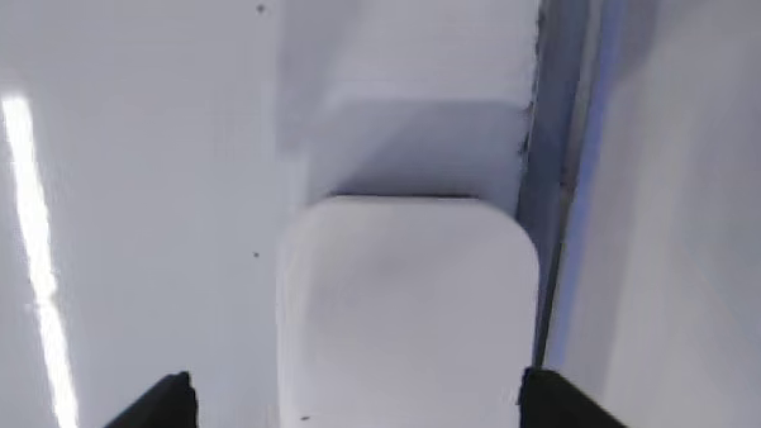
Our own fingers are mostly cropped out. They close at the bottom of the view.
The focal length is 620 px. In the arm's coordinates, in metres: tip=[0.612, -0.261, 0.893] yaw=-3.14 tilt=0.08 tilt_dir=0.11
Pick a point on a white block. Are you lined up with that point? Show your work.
White block: at (405, 393)
Going straight down, the gripper lands at: (363, 320)
Gap right in the picture ≈ 0.011 m
Gap up in the picture ≈ -0.021 m
Picture right, in the arm's axes = (cos(yaw), sin(yaw)) = (cos(-3.14), sin(-3.14)) = (-1.000, -0.002)
Picture up, in the arm's axes = (-sin(yaw), cos(yaw)) = (0.002, -1.000)
Move = gap right × picture right + gap up × picture up = 0.011 × (-1.000, -0.002) + (-0.021) × (0.002, -1.000) = (-0.011, 0.021) m
Target = tip + move = (0.612, -0.261) + (-0.011, 0.021) = (0.601, -0.240) m
Length of the move = √((-0.011)² + 0.021²) = 0.024 m
Lined up (within 0.02 m)? 0.024 ≥ 0.02, so no
